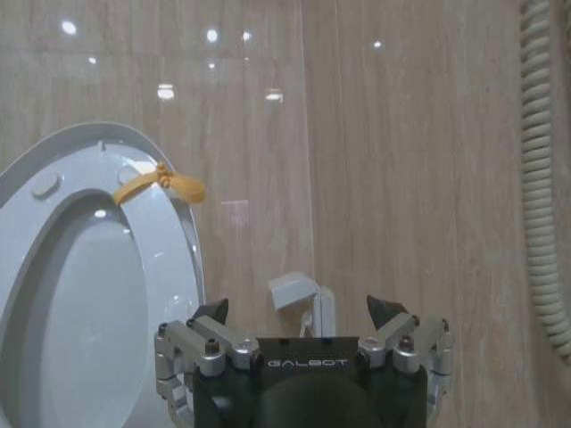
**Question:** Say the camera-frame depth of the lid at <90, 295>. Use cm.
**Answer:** 49.0 centimeters

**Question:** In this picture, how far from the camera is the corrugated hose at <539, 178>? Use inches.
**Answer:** 10.6 inches

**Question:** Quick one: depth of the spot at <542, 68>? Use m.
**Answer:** 0.263 meters

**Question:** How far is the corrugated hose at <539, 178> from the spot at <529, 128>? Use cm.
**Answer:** 3.8 centimeters

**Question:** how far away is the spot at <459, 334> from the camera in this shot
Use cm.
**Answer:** 36.4 centimeters

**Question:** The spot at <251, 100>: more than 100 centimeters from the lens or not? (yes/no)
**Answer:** No

